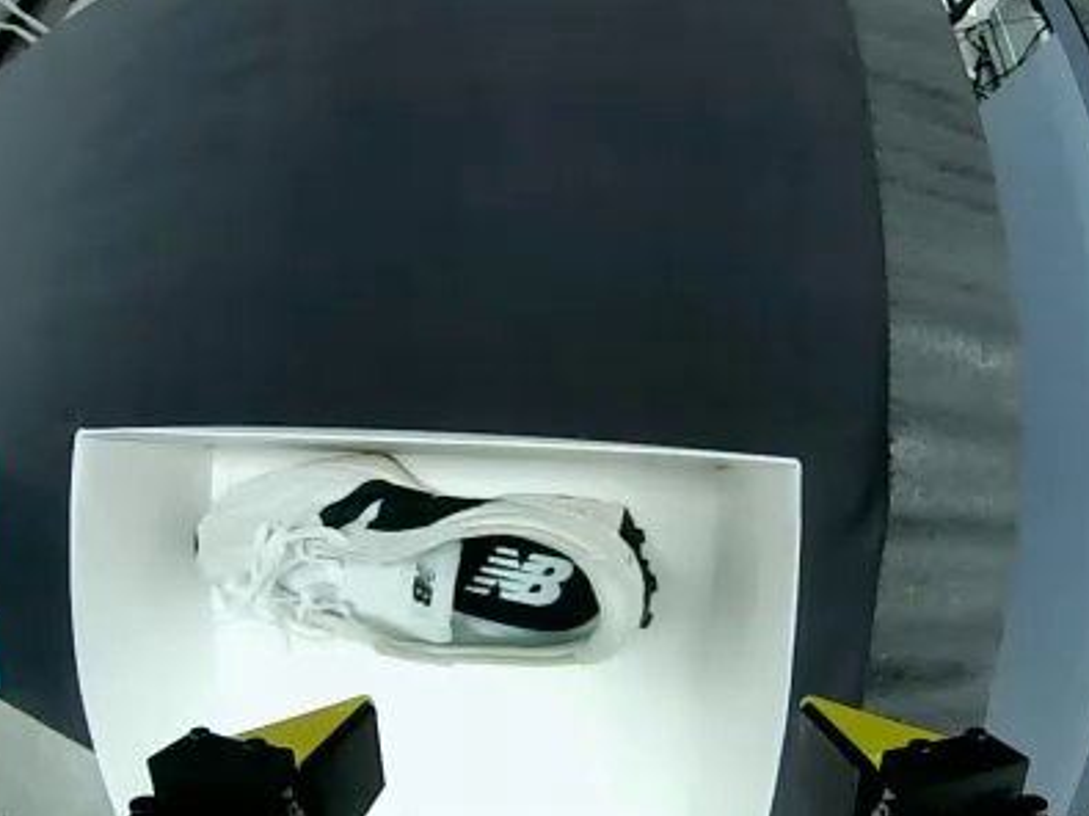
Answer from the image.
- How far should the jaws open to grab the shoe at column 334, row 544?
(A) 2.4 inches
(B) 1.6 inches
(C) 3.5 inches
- (C)
